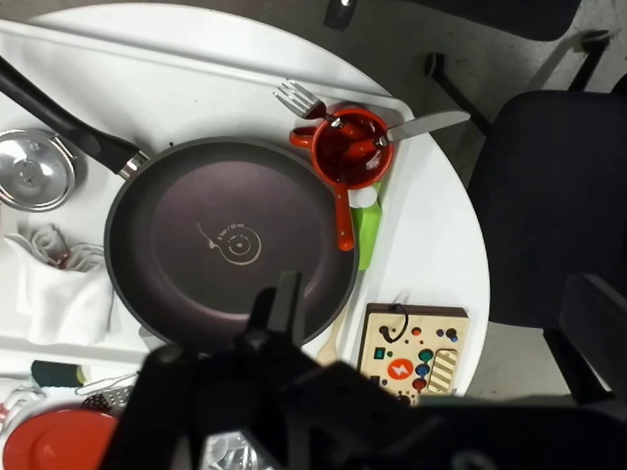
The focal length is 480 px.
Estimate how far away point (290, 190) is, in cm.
61.1
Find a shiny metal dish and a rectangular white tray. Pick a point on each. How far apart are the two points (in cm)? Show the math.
Shiny metal dish: pixel (25, 165), depth ≈ 54.7 cm
Rectangular white tray: pixel (162, 98), depth ≈ 56.2 cm
Difference in the image plane ≈ 17.0 cm
Depth difference = 56.2 - 54.7 = 1.5 cm
Distance = sqrt(difference in the image plane^2 + depth difference^2) = sqrt(17.0^2 + 1.5^2) = 17.1 cm
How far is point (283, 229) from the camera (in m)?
0.63
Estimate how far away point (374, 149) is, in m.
0.54
